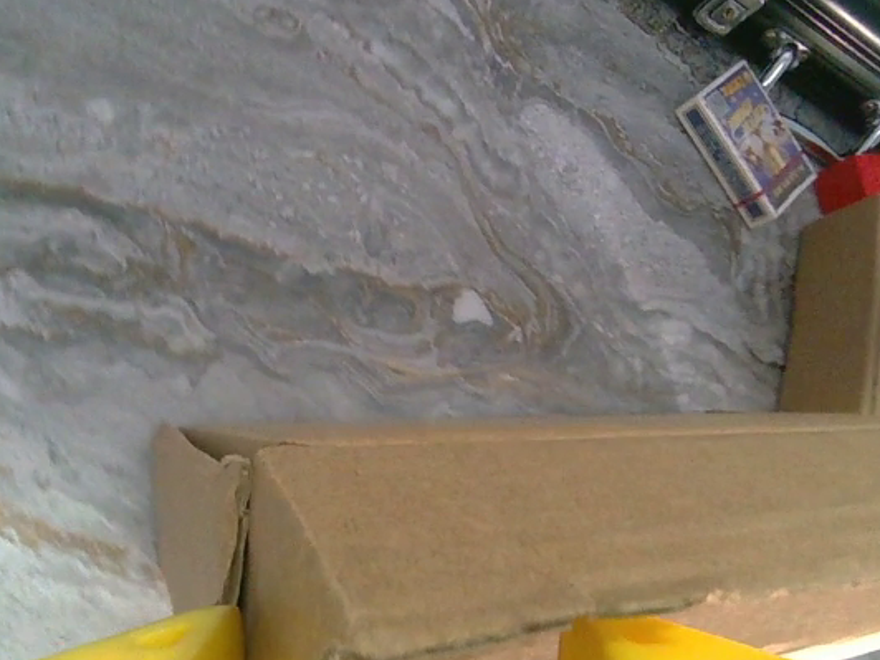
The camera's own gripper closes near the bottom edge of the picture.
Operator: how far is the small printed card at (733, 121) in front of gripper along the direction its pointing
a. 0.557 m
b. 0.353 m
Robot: b.
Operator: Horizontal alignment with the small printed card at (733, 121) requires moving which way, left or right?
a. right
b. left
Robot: a.
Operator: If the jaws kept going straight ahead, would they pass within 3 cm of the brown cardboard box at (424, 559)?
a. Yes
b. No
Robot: a.
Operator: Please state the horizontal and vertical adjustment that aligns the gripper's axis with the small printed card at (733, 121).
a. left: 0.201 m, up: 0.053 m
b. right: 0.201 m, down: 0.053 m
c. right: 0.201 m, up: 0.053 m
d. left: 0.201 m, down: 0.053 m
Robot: c.
